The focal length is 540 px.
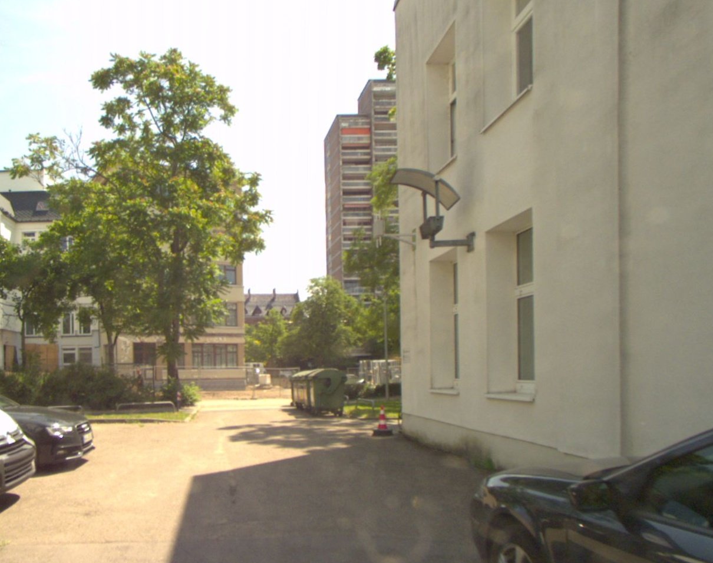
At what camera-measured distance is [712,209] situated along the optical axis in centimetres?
498

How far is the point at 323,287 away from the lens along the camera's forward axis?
64.9 metres

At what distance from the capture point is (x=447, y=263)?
9931mm

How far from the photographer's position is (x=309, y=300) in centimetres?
6257

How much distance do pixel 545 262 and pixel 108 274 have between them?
652 inches

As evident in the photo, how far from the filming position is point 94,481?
22.3 ft

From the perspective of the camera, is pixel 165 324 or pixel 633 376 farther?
pixel 165 324

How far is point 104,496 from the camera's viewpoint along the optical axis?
599 cm

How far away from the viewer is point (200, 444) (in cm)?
1035

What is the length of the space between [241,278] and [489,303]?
47723mm

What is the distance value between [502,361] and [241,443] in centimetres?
531

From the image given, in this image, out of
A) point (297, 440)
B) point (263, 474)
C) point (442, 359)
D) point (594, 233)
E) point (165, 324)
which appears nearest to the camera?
point (594, 233)

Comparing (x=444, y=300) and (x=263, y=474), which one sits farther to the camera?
(x=444, y=300)

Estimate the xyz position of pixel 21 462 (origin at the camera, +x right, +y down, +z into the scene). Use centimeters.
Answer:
(-368, 194, 501)

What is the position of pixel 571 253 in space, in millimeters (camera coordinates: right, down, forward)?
(2016, -206, 6322)

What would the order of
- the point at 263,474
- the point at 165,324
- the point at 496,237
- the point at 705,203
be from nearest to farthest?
the point at 705,203
the point at 263,474
the point at 496,237
the point at 165,324

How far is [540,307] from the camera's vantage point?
6.92 meters

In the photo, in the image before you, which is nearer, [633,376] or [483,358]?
[633,376]

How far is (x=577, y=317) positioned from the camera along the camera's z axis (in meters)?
6.16

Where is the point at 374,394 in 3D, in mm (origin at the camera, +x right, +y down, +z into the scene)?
(676, 5713, 27655)

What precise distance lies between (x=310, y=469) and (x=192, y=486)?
191 cm

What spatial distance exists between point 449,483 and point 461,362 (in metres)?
2.08

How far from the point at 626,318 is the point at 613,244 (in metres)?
0.70
